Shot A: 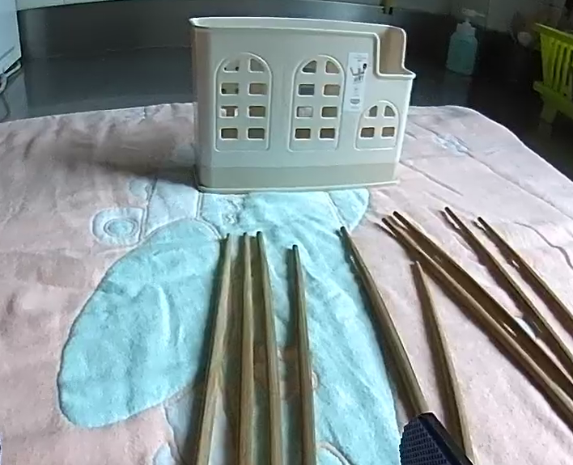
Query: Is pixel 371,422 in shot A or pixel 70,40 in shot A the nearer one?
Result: Pixel 371,422 in shot A sits closer.
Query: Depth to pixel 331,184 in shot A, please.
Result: Depth: 45.0 centimeters.
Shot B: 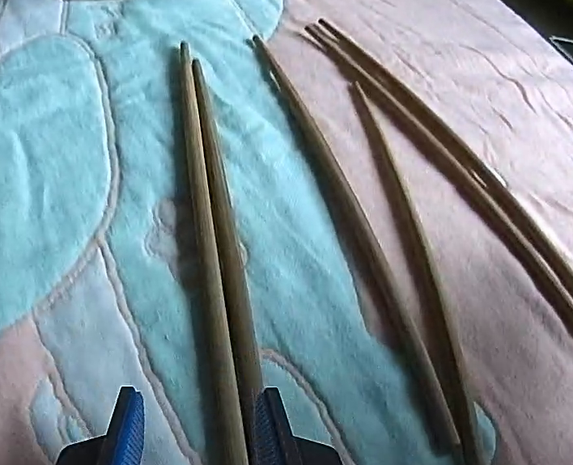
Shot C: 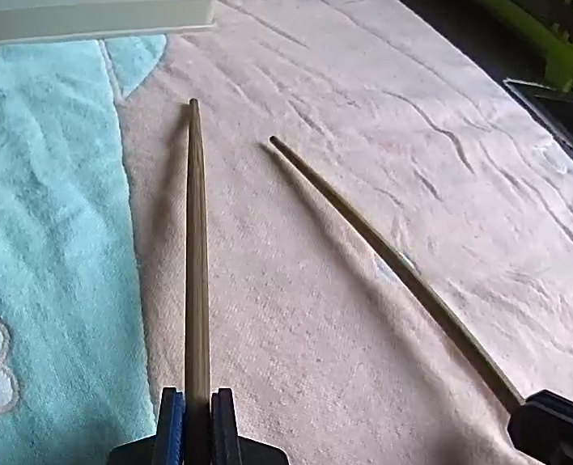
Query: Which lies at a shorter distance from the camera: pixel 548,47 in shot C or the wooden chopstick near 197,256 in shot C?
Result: I'd say the wooden chopstick near 197,256 in shot C.
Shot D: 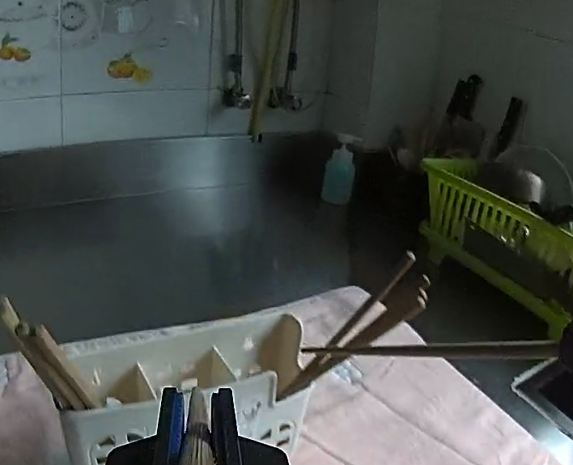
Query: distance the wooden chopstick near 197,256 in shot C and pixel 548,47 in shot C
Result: Roughly 64.3 centimeters in a straight line.
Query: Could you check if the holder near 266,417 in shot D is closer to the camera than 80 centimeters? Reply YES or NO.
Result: YES
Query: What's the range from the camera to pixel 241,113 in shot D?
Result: It's 115.8 centimeters away.
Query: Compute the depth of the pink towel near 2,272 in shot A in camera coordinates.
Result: The camera is 30.2 centimeters from the pink towel near 2,272 in shot A.
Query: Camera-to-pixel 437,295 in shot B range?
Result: The depth is 19.7 centimeters.
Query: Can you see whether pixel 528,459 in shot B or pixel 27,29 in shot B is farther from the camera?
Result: The farther one is pixel 27,29 in shot B.
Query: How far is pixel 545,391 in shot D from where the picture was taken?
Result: It's roughly 60.2 centimeters from the lens.
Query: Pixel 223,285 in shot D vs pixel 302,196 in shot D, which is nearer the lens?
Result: It looks like pixel 223,285 in shot D is nearer.
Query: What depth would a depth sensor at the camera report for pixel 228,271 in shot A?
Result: Approximately 32.5 centimeters.
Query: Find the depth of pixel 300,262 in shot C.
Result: Approximately 19.4 centimeters.
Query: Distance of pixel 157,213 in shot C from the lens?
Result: I'd estimate 18.7 centimeters.
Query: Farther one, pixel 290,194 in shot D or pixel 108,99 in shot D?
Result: It's pixel 290,194 in shot D.
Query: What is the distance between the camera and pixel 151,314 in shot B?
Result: 16.4 centimeters from the camera.
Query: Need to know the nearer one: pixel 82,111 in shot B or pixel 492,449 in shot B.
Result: pixel 492,449 in shot B
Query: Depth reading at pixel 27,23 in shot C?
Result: Depth: 24.1 centimeters.
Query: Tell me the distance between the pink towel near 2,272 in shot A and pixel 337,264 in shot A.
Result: Somewhere around 23.4 centimeters.
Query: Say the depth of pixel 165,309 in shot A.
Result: Roughly 29.2 centimeters.
